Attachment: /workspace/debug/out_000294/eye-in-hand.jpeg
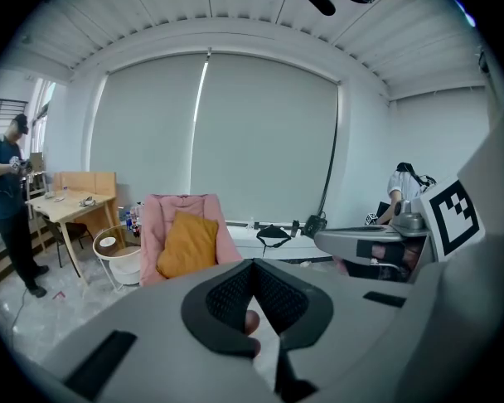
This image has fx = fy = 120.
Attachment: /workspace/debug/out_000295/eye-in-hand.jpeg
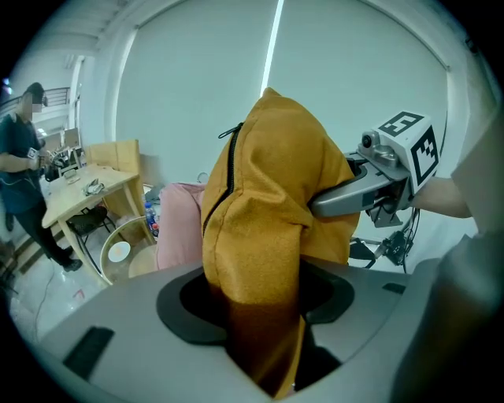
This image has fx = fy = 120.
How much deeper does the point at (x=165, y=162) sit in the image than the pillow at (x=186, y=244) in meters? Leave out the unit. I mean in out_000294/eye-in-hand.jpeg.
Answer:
0.48
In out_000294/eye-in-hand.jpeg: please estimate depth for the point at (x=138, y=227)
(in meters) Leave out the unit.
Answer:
0.88
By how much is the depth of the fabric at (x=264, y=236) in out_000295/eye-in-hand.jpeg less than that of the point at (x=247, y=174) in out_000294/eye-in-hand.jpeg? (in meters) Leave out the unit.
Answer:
1.31
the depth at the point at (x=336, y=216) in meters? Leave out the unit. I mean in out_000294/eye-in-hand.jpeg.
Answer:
1.44
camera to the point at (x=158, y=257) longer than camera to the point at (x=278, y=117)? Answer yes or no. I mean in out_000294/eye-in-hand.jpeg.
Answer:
no
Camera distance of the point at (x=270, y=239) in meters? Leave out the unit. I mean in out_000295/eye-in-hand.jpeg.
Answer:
0.08
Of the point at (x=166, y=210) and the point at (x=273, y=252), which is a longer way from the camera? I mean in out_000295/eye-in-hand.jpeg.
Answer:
point at (x=166, y=210)
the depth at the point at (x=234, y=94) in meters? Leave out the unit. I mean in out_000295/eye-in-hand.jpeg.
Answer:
0.61
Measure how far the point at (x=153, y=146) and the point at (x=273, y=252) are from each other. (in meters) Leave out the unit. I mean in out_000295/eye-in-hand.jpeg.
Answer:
1.28
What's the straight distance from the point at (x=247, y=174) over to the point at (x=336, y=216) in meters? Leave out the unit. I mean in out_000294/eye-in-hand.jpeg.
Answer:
1.25
